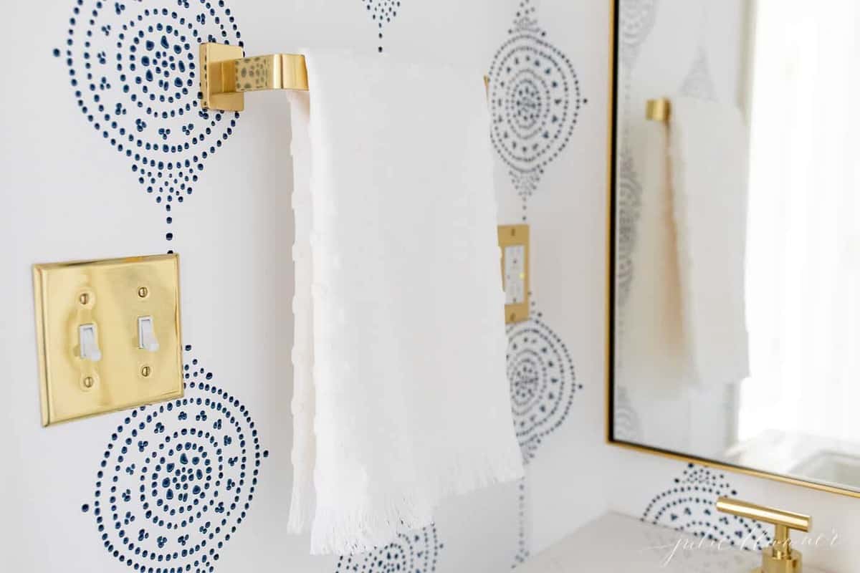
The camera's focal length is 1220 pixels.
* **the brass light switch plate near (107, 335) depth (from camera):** 33 in
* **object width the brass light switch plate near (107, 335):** 5 in
